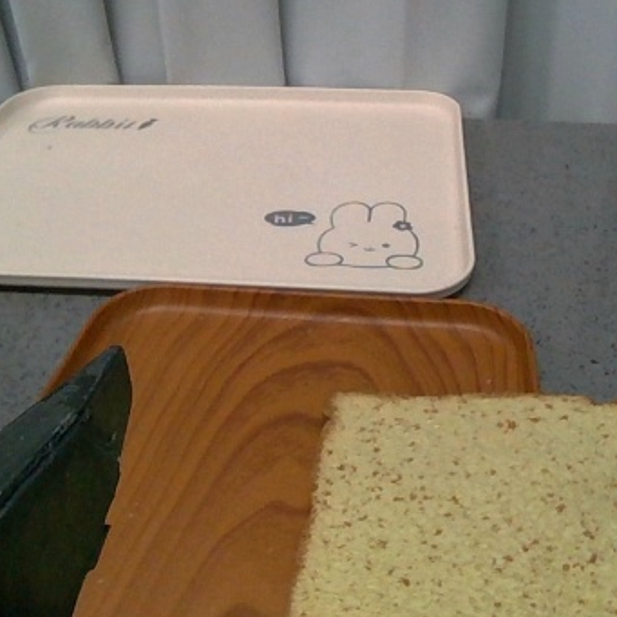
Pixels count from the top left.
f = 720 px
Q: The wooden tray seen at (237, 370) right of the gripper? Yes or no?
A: no
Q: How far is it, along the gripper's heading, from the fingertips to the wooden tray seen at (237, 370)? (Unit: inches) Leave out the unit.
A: 7.4
